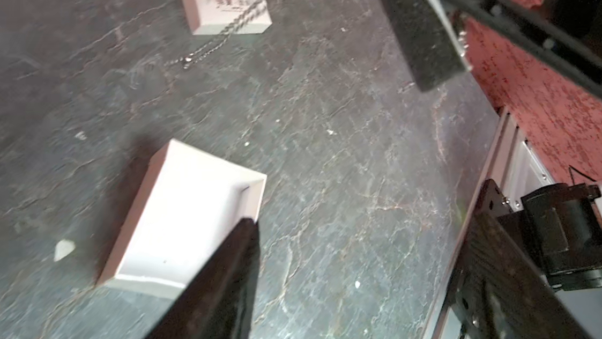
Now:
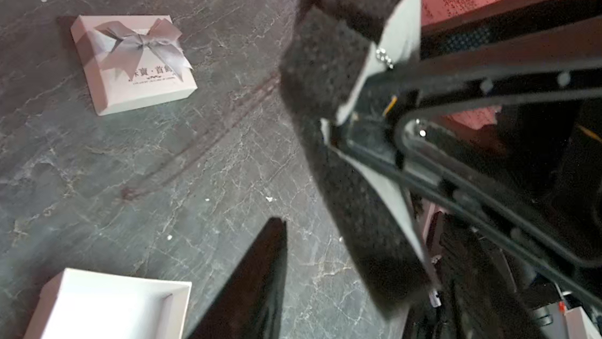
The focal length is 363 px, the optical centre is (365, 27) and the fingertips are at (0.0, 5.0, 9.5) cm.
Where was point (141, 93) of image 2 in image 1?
[226, 20]
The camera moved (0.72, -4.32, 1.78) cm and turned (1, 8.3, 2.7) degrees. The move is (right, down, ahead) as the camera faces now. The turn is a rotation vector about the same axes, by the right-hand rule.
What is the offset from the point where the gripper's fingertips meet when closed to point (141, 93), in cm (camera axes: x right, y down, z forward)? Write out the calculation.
Match in image 1: (226, 20)
Lens distortion: small, but non-square pixels can throw off triangulation
Depth by eye ≈ 28.7 cm
Right of the camera ≈ -17.7 cm
Down from the camera ≈ 4.9 cm
From the fingertips = (right, down, depth) - fingertips = (-17.7, 4.9, 28.7) - (0.0, 5.0, 9.5) = (-17.7, -0.1, 19.2) cm
Between the fingers? no
